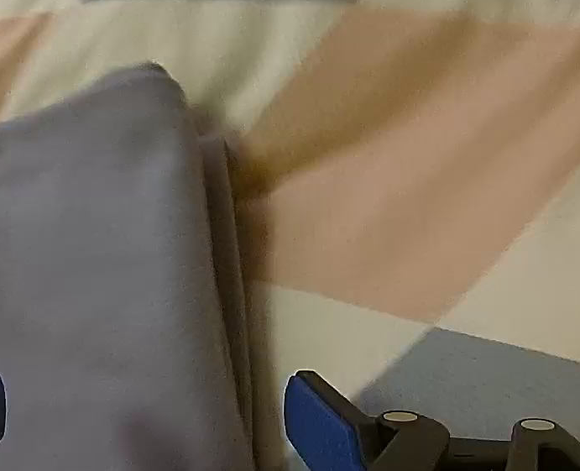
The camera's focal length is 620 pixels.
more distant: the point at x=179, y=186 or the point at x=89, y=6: The point at x=89, y=6.
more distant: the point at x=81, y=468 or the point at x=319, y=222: The point at x=319, y=222.
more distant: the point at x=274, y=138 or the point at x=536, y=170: The point at x=274, y=138.
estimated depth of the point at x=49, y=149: 23 cm.
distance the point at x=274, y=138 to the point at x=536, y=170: 10 cm.
